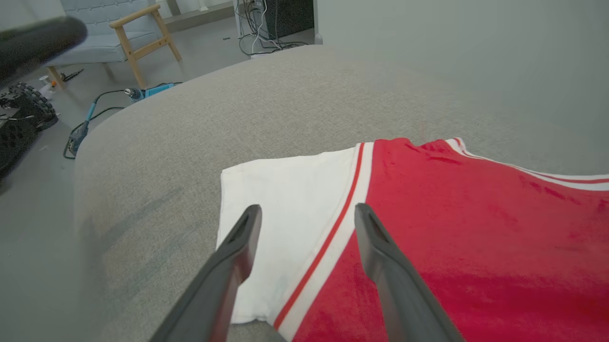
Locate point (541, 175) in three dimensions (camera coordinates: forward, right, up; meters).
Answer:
(0.171, 0.180, 0.009)

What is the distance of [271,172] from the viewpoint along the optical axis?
202 mm

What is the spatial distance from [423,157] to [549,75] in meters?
0.46

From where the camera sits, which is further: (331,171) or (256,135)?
(256,135)

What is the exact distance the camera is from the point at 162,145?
0.873ft

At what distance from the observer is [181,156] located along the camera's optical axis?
0.24 m

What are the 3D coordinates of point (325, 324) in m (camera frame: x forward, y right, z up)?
(0.124, 0.011, -0.072)

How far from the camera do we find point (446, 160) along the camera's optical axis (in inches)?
7.15

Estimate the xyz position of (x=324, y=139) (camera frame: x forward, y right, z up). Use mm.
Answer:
(227, 19, 48)

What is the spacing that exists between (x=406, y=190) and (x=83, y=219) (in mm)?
289

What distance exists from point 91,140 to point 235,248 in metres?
0.39

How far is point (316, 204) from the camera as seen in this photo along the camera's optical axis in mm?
175

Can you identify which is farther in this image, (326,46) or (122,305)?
(326,46)

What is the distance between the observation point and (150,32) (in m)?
1.24

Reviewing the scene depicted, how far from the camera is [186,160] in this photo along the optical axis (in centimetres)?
23.9

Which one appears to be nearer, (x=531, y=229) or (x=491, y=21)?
(x=531, y=229)

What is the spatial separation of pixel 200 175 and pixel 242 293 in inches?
4.86

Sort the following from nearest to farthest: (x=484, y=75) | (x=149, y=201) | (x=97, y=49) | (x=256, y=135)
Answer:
(x=149, y=201)
(x=256, y=135)
(x=484, y=75)
(x=97, y=49)

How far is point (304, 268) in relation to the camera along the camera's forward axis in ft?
0.48

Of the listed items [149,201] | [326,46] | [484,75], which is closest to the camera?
[149,201]

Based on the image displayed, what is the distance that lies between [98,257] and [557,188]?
0.35m

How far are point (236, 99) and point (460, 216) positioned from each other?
0.28m

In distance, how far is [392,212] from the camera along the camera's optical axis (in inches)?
6.44
